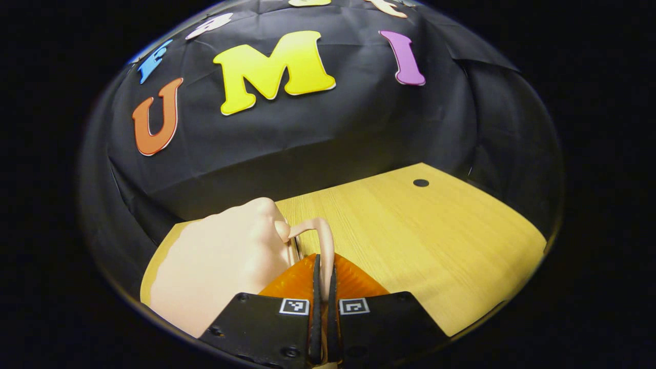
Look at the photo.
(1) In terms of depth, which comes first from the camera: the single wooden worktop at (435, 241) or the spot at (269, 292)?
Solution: Should be the spot at (269, 292).
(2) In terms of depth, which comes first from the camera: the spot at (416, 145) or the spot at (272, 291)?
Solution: Should be the spot at (272, 291).
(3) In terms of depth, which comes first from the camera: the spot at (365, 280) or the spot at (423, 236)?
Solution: Should be the spot at (365, 280).
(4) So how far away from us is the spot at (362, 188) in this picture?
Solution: Somewhere near 19.4 inches.
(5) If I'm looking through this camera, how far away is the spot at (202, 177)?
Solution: Looks like 14.9 inches.
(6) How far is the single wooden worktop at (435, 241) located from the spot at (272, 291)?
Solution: That's roughly 11.9 inches.
